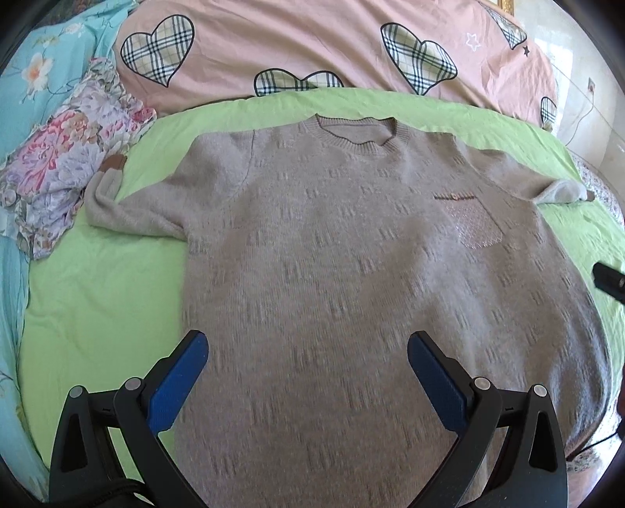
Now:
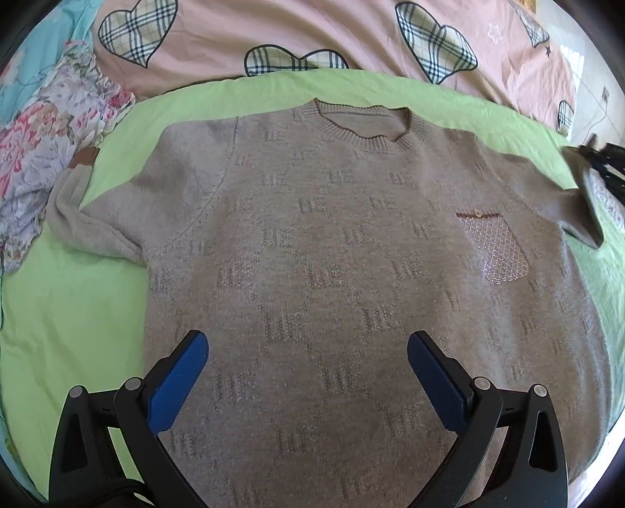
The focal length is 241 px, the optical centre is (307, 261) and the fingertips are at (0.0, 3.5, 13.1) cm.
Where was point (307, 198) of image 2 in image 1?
[312, 188]
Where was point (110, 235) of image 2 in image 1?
[153, 216]
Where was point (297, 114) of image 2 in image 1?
[302, 127]
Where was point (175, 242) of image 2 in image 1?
[210, 219]
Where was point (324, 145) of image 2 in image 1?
[325, 150]
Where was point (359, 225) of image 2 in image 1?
[353, 205]
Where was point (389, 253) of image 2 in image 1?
[376, 223]
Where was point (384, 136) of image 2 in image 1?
[373, 141]
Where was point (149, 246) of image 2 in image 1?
[189, 222]
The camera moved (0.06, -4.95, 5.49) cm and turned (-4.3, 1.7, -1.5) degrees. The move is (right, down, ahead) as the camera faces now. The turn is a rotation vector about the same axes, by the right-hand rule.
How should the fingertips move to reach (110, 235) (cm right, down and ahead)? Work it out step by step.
Match in image 1: (153, 216)
Lens distortion: too large to triangulate
Estimated depth: about 17.3 cm
Right of the camera: about -19.0 cm
Down from the camera: about -2.5 cm
Offset = (right, down, depth) - fingertips = (-19.0, -2.5, 17.3) - (0.0, 3.5, 13.1) = (-19.0, -6.0, 4.2) cm
Is that point where the fingertips would close? no
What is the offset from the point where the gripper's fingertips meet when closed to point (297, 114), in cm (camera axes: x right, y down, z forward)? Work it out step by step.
Match in image 1: (302, 127)
Lens distortion: significant, but it mostly cancels in the depth
With the camera's turn undone = (302, 127) rotated by (4.3, -1.7, 1.5) degrees = (298, 102)
Parallax in y = 102 - 114 = -12 px
Pixels from centre = 102 - 261 = -159 px
Depth = (focal length * move down - pixels from centre * move ahead) / parallax = (241 * (-4.95) - (-159) * 5.49) / (-12) = (-1192.95 - (-872.91)) / (-12) = -320.04 / (-12) = 26.7 cm
Right of the camera: about -1.2 cm
Down from the camera: about -18.8 cm
Offset = (right, down, depth) - fingertips = (-1.2, -18.8, 26.7) - (0.0, 3.5, 13.1) = (-1.2, -22.3, 13.6) cm
Is that point where the fingertips would close? no
